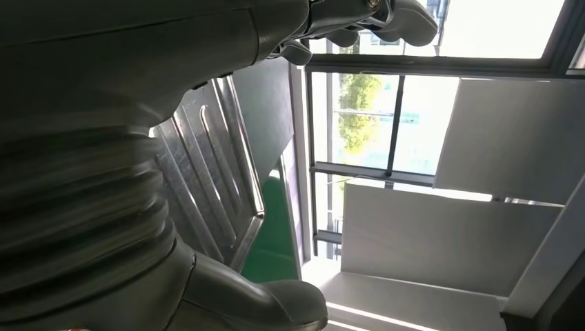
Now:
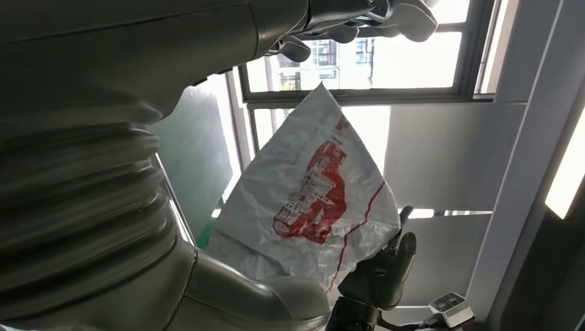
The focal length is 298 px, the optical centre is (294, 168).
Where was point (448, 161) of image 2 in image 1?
[520, 144]
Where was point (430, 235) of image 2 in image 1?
[484, 221]
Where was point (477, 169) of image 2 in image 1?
[554, 156]
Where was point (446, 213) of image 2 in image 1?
[506, 200]
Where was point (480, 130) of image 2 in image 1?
[567, 112]
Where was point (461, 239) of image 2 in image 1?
[520, 230]
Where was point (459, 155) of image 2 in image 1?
[534, 138]
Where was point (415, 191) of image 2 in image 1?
[475, 173]
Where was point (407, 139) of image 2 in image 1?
[475, 115]
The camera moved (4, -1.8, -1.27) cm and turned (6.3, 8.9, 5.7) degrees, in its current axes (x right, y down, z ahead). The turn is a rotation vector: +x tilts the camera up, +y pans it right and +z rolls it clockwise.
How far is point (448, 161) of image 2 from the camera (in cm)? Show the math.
Match in image 1: (520, 144)
Lens distortion: small
With the camera's turn undone = (520, 144) rotated by (-6.3, -8.9, -5.7) degrees = (452, 160)
Disparity in x = 452 - 448 = 4 px, too small to triangulate
Estimated depth ≈ 299.5 cm
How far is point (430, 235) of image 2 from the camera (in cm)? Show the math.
Match in image 1: (484, 221)
Lens distortion: small
With the camera's turn undone = (484, 221) rotated by (-6.3, -8.9, -5.7) degrees = (433, 234)
Disparity in x = 433 - 430 = 3 px, too small to triangulate
Estimated depth ≈ 327.9 cm
